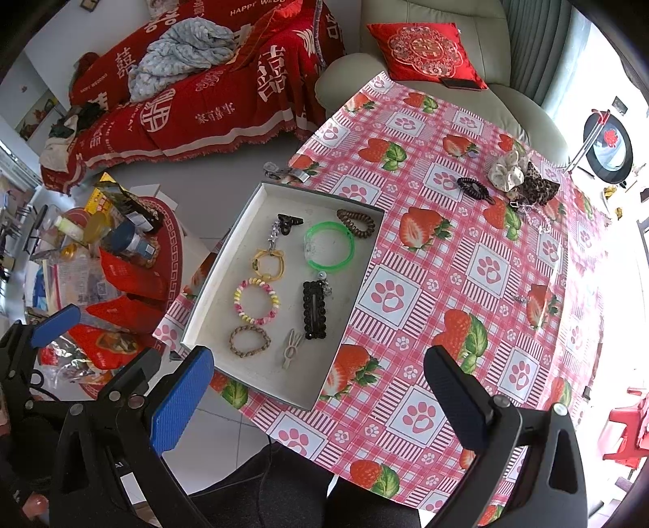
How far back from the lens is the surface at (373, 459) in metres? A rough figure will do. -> 0.27 metres.
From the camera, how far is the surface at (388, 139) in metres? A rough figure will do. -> 0.44 metres.
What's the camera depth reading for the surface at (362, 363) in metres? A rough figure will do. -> 0.32 metres.
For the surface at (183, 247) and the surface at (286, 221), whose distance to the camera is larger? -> The surface at (183, 247).
